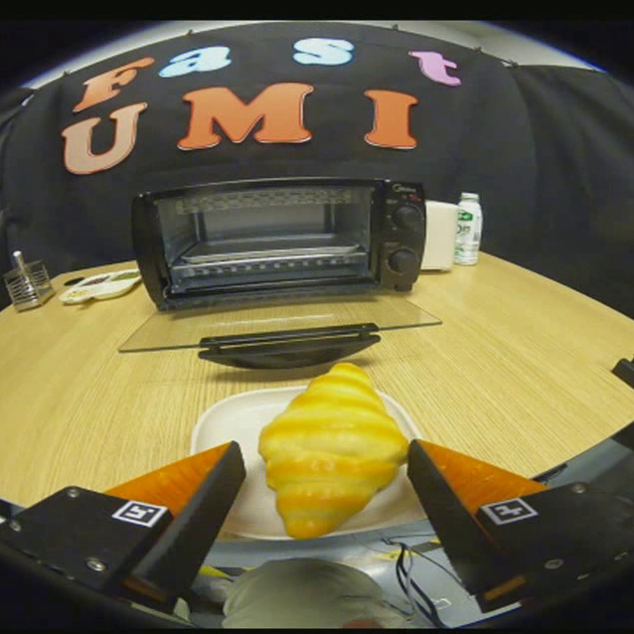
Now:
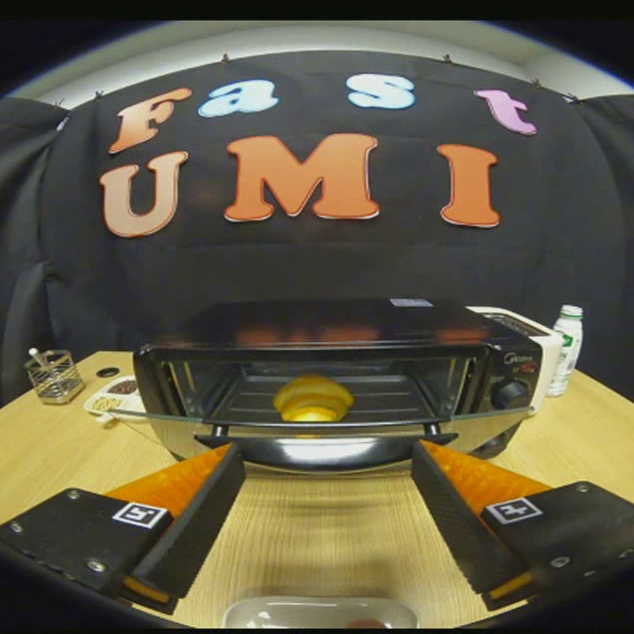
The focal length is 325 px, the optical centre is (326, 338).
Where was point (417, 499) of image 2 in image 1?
[352, 320]
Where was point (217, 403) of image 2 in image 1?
[186, 263]
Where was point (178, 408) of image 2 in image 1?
[161, 253]
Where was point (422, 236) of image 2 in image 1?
[348, 155]
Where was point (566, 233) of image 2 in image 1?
[481, 158]
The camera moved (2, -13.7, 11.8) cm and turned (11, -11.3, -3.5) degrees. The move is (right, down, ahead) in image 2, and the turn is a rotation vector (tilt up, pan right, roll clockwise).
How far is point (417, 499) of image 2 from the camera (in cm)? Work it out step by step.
In image 1: (352, 320)
Lens distortion: too large to triangulate
Depth by eye: about 29.4 cm
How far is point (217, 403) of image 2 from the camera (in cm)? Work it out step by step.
In image 1: (186, 263)
Lens distortion: too large to triangulate
Depth by eye: about 36.2 cm
